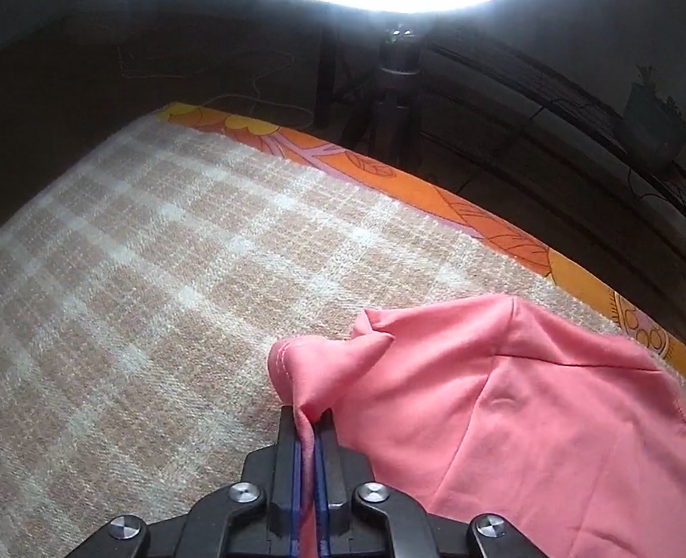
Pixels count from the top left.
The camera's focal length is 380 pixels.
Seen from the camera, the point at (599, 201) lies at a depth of 31.4 inches.
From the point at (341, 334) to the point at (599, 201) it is 37.5 inches.
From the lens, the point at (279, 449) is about 3.5 inches away.
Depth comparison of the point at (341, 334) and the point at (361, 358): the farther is the point at (341, 334).
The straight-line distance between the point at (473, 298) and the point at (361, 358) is 2.7 inches.
